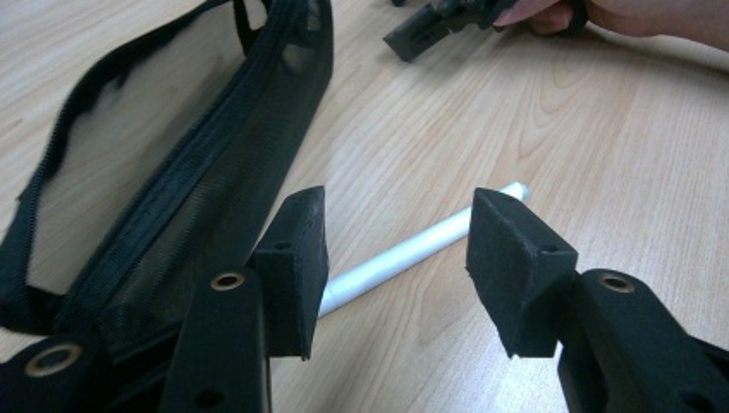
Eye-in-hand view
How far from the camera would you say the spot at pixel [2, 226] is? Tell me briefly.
Estimated at 0.198 m.
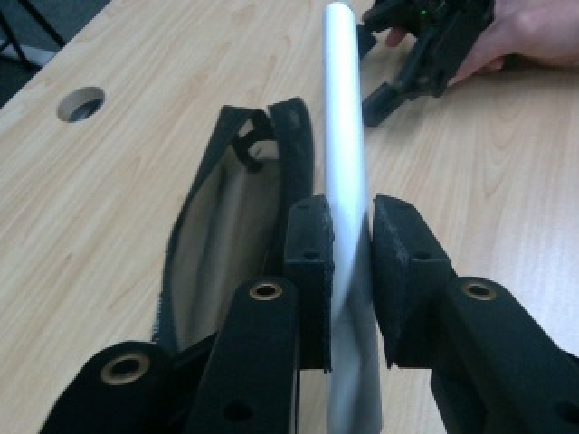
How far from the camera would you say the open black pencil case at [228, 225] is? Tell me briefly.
Estimated at 0.301 m.
